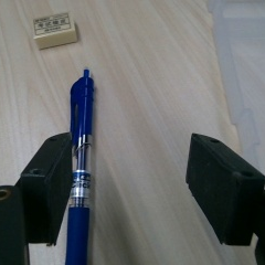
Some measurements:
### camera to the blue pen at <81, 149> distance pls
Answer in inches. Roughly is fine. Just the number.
6

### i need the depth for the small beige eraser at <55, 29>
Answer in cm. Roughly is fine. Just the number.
18

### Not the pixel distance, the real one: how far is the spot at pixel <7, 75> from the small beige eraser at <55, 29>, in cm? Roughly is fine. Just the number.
5

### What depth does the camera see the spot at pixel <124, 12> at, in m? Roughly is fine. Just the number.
0.20

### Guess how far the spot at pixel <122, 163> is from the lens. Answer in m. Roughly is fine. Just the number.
0.15

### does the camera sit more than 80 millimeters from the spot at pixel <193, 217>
Yes

